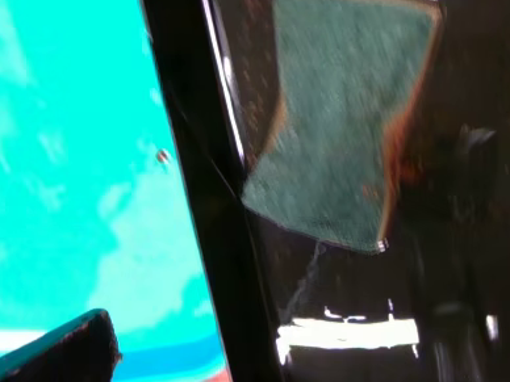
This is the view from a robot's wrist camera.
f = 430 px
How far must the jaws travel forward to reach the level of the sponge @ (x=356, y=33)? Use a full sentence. Moving straight along its axis, the tool tip reaches the level of the sponge after 0.077 m.
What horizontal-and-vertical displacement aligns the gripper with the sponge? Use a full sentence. Depth aside, aligning with the sponge needs a move of 0.013 m right and 0.056 m up.
